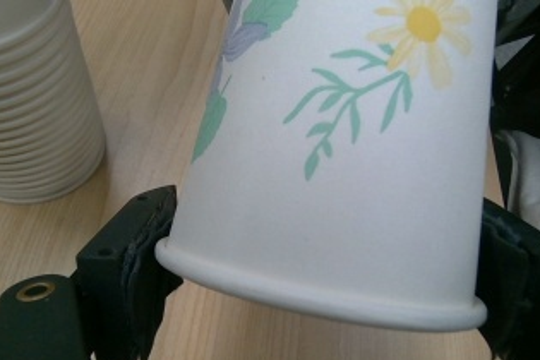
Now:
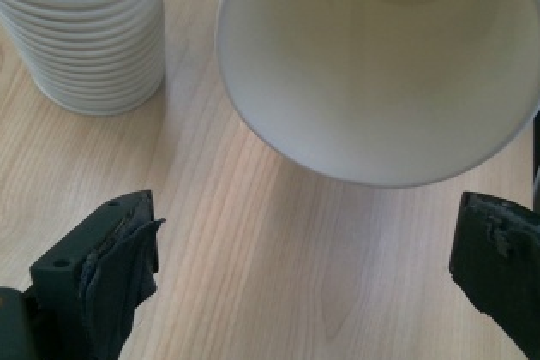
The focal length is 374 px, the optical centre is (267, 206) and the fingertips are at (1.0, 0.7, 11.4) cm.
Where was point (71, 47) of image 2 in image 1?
out of view
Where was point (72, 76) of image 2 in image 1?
[2, 166]
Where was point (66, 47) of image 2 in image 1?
out of view
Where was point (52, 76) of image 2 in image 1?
out of view
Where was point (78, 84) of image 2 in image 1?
[8, 173]
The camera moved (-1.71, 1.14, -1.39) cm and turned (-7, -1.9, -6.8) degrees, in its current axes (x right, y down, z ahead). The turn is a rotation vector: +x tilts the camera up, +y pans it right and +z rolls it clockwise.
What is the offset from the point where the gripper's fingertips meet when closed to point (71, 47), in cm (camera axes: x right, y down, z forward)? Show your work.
In image 1: out of view, so can't triangulate
Depth ≈ 15.5 cm
Right of the camera = (x - centre x) × depth / focal length = (71 - 267) × 15.5 / 374 = -8.1 cm
Down from the camera = (y - centre y) × depth / focal length = (47 - 206) × 15.5 / 374 = -6.6 cm
Offset = (right, down, depth) - fingertips = (-8.1, -6.6, 15.5) - (1.0, 0.7, 11.4) = (-9.1, -7.3, 4.1) cm
Between the fingers? no
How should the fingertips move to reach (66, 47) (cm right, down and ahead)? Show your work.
In image 1: out of view, so can't triangulate
Depth ≈ 15.4 cm
Right of the camera = (x - centre x) × depth / focal length = (66 - 267) × 15.4 / 374 = -8.3 cm
Down from the camera = (y - centre y) × depth / focal length = (47 - 206) × 15.4 / 374 = -6.5 cm
Offset = (right, down, depth) - fingertips = (-8.3, -6.5, 15.4) - (1.0, 0.7, 11.4) = (-9.3, -7.2, 4.0) cm
Between the fingers? no
